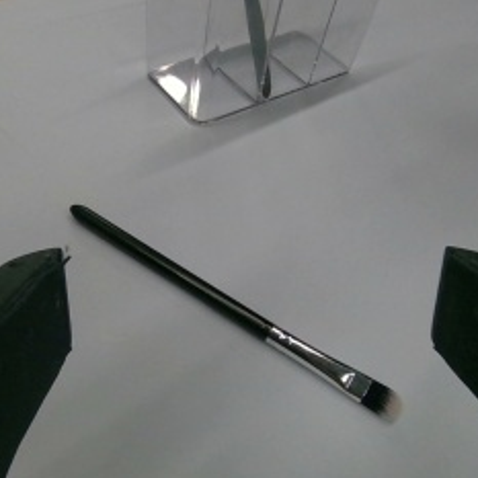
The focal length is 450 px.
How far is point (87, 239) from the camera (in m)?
0.19
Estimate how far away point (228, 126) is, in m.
0.25
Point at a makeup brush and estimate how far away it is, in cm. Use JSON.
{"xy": [366, 392], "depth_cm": 15.9}
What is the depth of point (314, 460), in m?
0.15
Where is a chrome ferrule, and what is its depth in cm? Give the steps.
Pixel: (341, 376)
Endpoints: (269, 328), (366, 392)
Apparent size = sqrt((366 - 269)**2 + (392 - 328)**2) = 116 px
Physical size ~ 4.1 cm
Distance from the camera = focal length * physical size / apparent size = 450 * 4.1 / 116 = 15.9 cm
